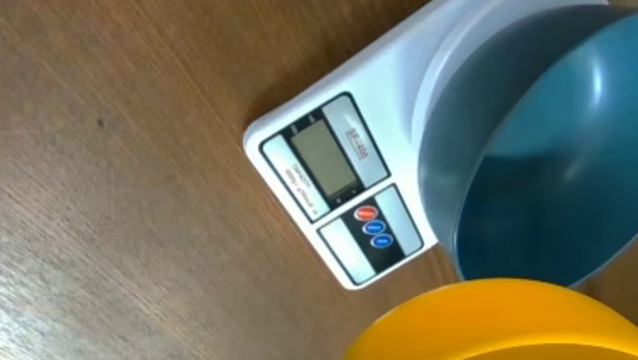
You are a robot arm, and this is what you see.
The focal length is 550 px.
Q: depth of the scale seen at (481, 24)
I need it in millimetres.
A: 285
Q: How far into the scene is the point at (351, 169), counting from the camera (millimetres)?
A: 316
Q: Distance from camera to the point at (313, 269) minus distance to the point at (444, 103): what is it (millimetres)?
A: 100
Q: Need the closer of the point at (534, 259) and the point at (80, 215) to the camera.
A: point at (80, 215)
Q: What distance is the point at (102, 105) from the camera at (millimetres)?
A: 258
Q: How much distance separates the camera from the point at (86, 220) (millimetres)?
A: 283
